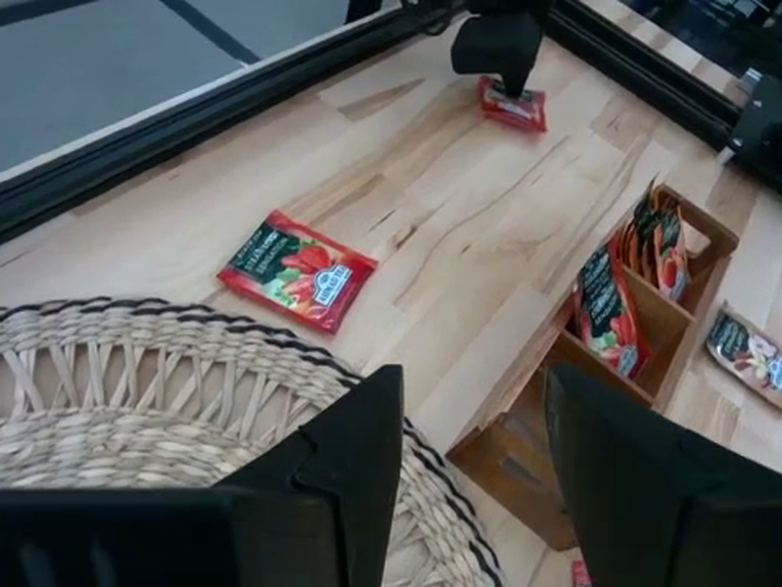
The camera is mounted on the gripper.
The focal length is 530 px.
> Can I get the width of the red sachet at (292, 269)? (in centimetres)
7.2
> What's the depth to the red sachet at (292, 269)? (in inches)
12.6
